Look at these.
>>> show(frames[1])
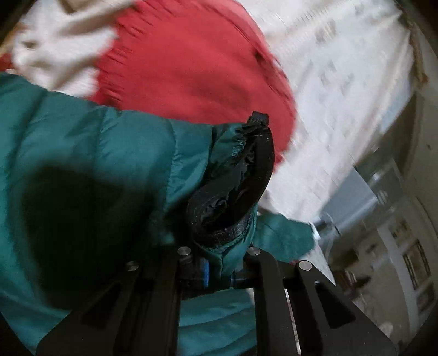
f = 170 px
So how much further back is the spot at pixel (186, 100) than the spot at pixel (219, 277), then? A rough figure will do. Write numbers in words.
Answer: One hundred thirty-four millimetres
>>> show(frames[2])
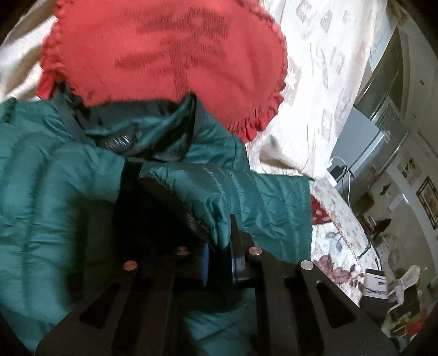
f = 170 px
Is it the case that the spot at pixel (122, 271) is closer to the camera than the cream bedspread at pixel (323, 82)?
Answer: Yes
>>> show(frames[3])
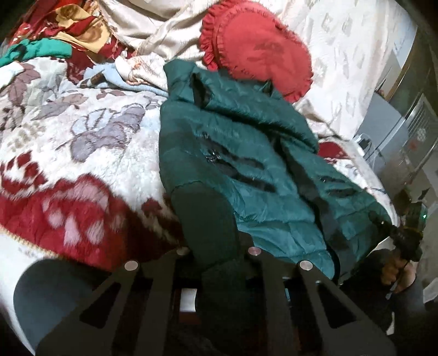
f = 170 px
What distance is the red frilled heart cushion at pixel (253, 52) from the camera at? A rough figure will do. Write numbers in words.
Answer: Three hundred eighty-eight millimetres
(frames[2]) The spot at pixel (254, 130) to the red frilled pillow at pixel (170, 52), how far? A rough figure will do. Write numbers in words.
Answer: Two hundred forty-six millimetres
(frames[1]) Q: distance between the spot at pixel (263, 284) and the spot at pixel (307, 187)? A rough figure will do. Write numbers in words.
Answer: Six hundred twenty-four millimetres
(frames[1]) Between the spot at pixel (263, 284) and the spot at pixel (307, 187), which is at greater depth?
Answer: The spot at pixel (307, 187)
